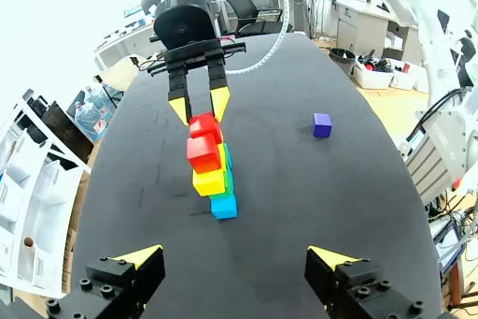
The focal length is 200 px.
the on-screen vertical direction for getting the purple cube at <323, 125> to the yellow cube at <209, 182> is down
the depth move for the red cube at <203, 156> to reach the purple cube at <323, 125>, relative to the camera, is farther
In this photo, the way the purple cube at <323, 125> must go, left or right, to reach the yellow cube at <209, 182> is left.
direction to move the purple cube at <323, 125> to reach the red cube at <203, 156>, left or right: left
